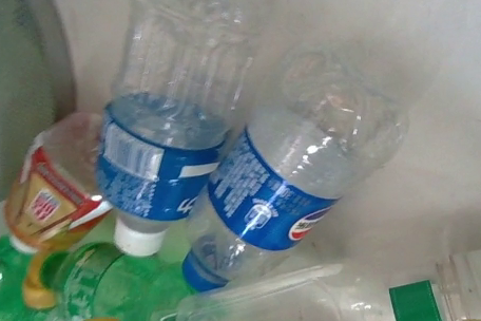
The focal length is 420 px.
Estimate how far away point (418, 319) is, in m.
0.18
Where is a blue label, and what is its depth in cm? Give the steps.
Location: (270, 213)
Edge pixels: (220, 165), (306, 233)
Size in the image = √((306 - 220)² + (233 - 165)²) = 110 px
True size ≈ 5.0 cm
Depth = focal length · true size / size in the image = 420 · 5.0 / 110 = 19.1 cm
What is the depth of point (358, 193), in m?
0.22
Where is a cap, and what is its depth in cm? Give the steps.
Location: (136, 244)
Edge pixels: (115, 234), (160, 245)
Size in the image = √((160 - 115)² + (245 - 234)²) = 46 px
True size ≈ 2.7 cm
Depth = focal length · true size / size in the image = 420 · 2.7 / 46 = 24.7 cm
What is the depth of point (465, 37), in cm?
17.4
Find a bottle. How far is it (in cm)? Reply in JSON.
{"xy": [195, 20], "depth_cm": 18.0}
